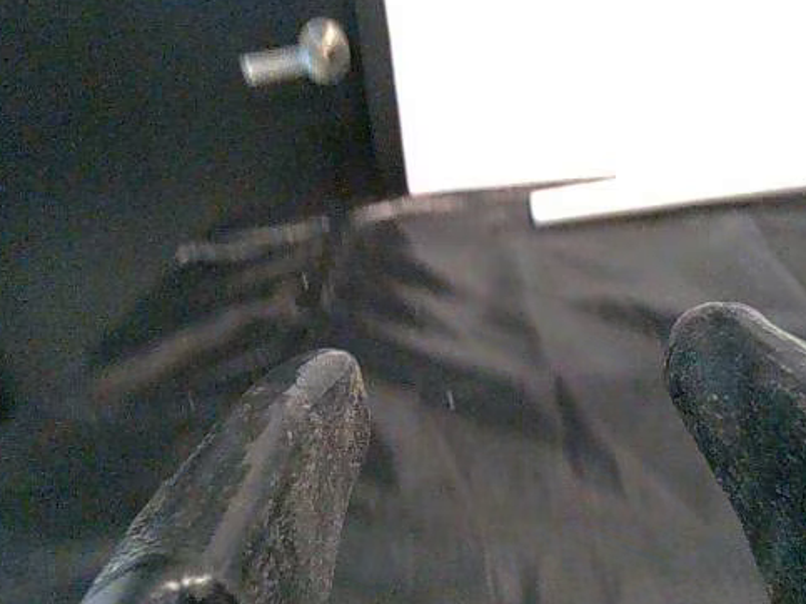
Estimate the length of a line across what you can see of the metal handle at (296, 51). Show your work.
True span ≈ 11.4 cm
Opposite edges: (250, 52), (349, 50)
Apparent span = √((349 - 250)² + (52 - 50)²) = 99 px
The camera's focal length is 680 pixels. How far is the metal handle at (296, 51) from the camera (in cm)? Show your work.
Depth = focal length × true span / apparent span = 680 × 11.4 / 99 = 78.3 cm
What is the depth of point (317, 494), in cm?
7.8
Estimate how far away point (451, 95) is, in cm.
73.1
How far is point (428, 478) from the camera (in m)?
0.334
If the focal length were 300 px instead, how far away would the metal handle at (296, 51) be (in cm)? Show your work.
Depth = focal length × true span / apparent span = 300 × 11.4 / 99 = 34.5 cm
